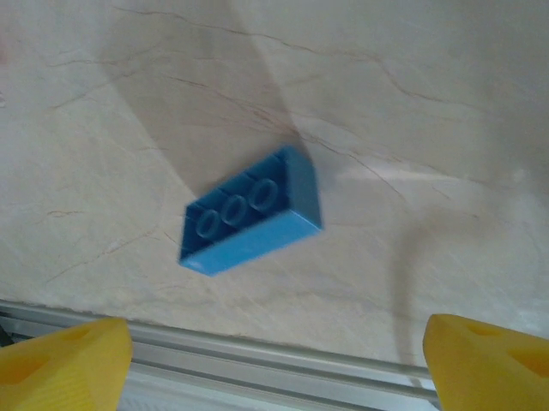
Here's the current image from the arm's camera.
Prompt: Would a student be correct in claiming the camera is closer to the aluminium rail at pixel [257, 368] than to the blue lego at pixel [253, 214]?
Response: no

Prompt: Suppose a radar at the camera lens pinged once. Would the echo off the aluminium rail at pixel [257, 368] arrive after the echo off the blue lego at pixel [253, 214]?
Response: yes

